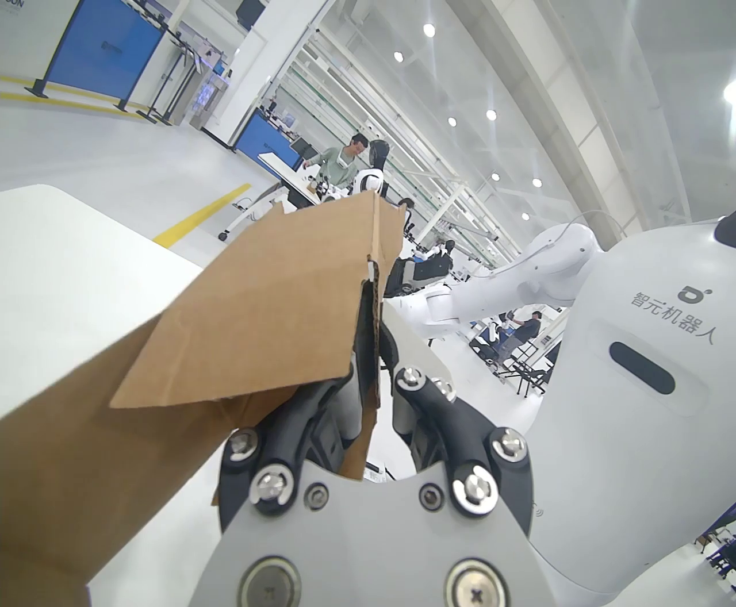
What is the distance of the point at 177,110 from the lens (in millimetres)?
3735

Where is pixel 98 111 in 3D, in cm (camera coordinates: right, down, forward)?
(-278.7, -192.2, 249.1)

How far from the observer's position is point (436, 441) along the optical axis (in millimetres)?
75

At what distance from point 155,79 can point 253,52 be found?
162.5 centimetres

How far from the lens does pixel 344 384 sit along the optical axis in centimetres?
8.9

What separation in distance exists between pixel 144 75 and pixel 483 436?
4694mm

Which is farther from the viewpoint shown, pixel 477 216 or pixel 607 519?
pixel 477 216

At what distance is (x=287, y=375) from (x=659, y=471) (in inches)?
14.27

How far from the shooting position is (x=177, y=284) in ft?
1.676

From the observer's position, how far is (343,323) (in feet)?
0.261

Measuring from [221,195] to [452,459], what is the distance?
3610 mm

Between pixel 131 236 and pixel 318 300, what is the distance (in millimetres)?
645

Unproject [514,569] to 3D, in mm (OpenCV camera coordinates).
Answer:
(25, 49, 47)

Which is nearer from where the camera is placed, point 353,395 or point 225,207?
point 353,395

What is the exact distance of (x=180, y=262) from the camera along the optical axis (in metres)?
0.565

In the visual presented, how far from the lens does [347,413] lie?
0.308 ft

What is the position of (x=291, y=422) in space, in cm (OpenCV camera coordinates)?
(-2.3, 3.3, 7.4)

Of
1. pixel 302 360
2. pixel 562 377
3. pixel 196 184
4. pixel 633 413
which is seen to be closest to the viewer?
pixel 302 360

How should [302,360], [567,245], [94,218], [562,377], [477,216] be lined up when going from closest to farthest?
[302,360]
[562,377]
[567,245]
[94,218]
[477,216]

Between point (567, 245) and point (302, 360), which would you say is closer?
point (302, 360)

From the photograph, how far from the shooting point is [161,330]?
85 millimetres

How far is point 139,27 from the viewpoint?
93.11 inches

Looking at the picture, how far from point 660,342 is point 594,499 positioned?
190 mm
